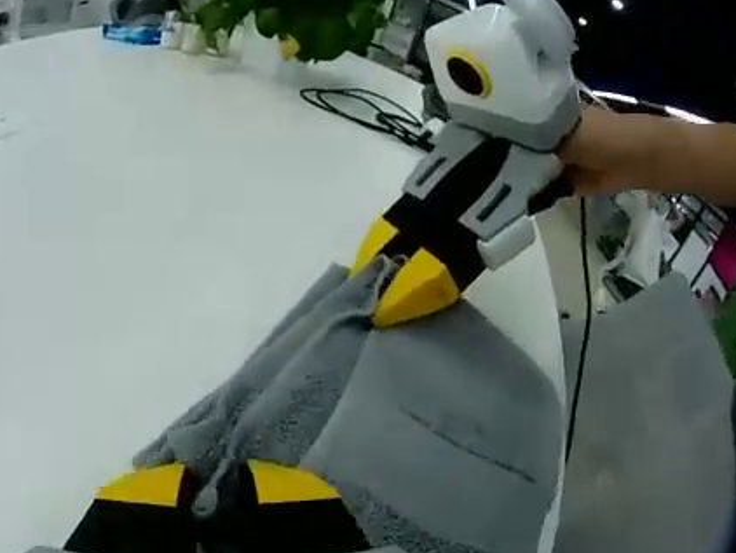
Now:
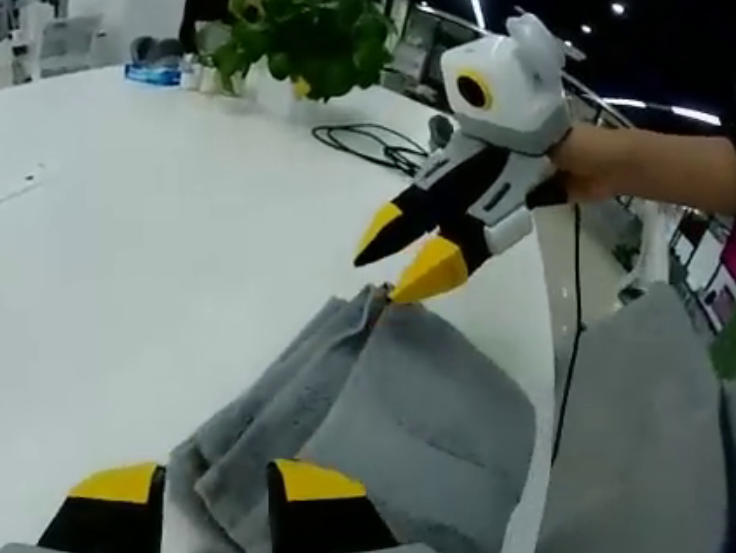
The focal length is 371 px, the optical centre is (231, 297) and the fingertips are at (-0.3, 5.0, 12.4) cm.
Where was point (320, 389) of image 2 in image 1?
[322, 378]
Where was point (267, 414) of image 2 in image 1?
[255, 410]
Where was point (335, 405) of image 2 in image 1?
[345, 394]
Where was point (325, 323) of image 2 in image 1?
[324, 298]
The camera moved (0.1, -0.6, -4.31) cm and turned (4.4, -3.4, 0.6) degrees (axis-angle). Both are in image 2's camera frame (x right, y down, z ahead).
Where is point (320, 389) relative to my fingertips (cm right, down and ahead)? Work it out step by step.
In image 1: (322, 378)
Lens distortion: small
Without the rotation = (322, 378) rotated by (-4.4, 3.4, -0.6) degrees = (349, 409)
Parallax in x = 349 - 320 = 29 px
Pixels from centre = 349 - 231 = 118 px
Depth = (focal length × move right - pixels from centre × move ahead) / parallax = (371 × 0.1 - 118 × (-4.31)) / 29 = (37.1 - (-508.58)) / 29 = 545.68 / 29 = 18.8 cm
Right of the camera ≈ 4.7 cm
Down from the camera ≈ 4.9 cm
From the fingertips = (right, down, depth) - fingertips = (4.7, 4.9, 18.8) - (-0.3, 5.0, 12.4) = (5.0, -0.1, 6.4) cm
Between the fingers? no
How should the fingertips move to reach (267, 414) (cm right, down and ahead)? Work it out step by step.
In image 1: (255, 410)
Lens distortion: too large to triangulate
Estimated depth ≈ 18.0 cm
Right of the camera ≈ 1.8 cm
Down from the camera ≈ 5.9 cm
From the fingertips = (right, down, depth) - fingertips = (1.8, 5.9, 18.0) - (-0.3, 5.0, 12.4) = (2.1, 0.9, 5.6) cm
Between the fingers? no
